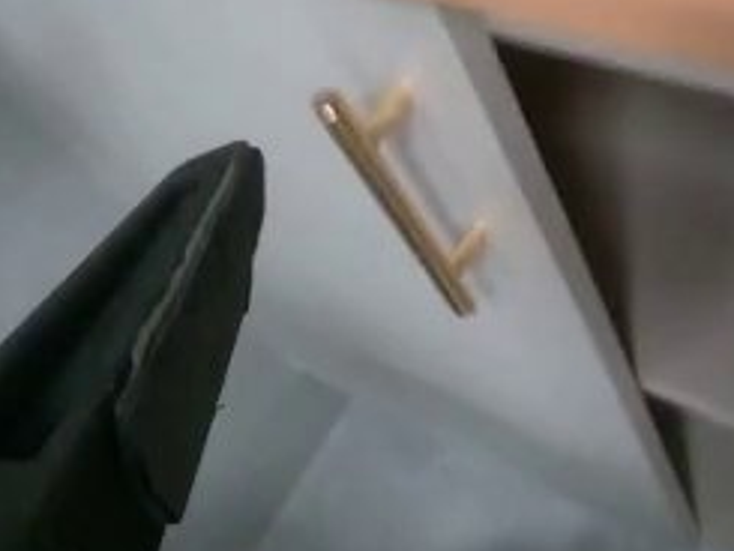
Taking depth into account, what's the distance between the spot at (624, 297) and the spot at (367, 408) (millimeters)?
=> Best guess: 538 mm.
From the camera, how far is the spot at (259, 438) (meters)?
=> 0.991 m or so.
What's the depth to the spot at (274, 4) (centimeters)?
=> Roughly 34.3 cm.
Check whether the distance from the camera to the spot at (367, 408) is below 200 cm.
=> yes
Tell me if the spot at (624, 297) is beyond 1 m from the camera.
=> no
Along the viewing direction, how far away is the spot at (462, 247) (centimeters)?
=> Roughly 42.8 cm from the viewpoint.
